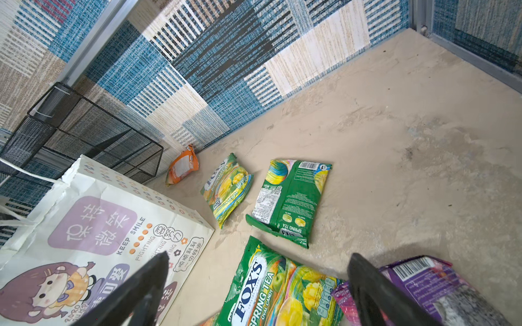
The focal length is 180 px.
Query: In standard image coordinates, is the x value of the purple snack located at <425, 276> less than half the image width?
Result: no
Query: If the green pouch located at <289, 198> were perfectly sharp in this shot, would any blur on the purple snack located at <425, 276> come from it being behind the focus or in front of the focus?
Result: in front of the focus
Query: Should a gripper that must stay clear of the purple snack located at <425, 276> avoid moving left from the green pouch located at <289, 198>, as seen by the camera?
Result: no
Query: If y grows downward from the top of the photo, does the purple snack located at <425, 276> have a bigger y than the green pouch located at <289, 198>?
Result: yes
